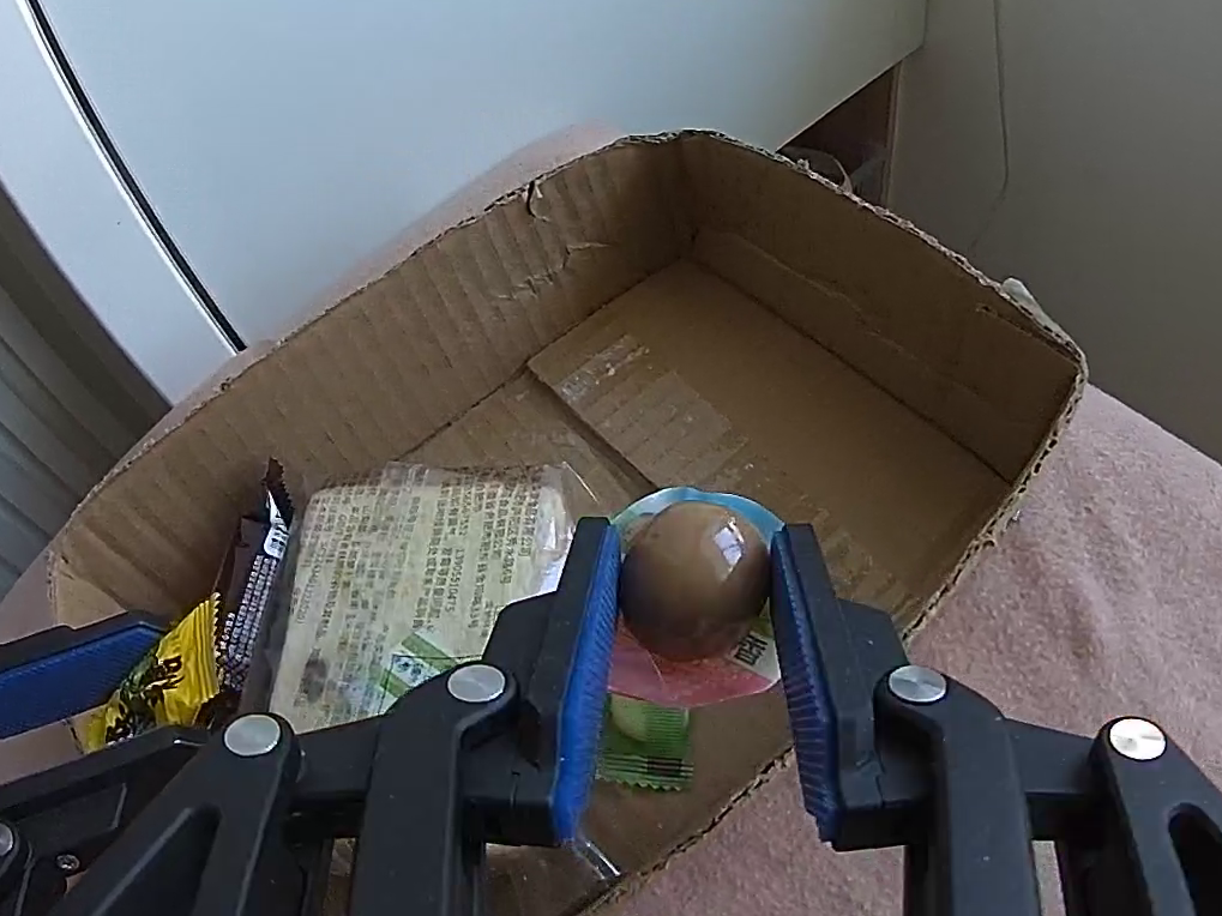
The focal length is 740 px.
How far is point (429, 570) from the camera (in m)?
0.170
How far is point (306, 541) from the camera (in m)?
0.182
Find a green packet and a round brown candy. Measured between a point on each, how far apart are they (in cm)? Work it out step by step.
Green packet: pixel (644, 739), depth ≈ 17.1 cm
Round brown candy: pixel (697, 560), depth ≈ 11.3 cm
Offset across the image ≈ 6.7 cm
Depth offset = 17.1 − 11.3 = 5.8 cm
Straight-line distance = √(offset across the image² + depth offset²) = √(6.7² + 5.8²) = 8.9 cm
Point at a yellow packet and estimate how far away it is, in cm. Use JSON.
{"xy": [172, 685], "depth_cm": 10.2}
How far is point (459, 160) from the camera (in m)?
0.338
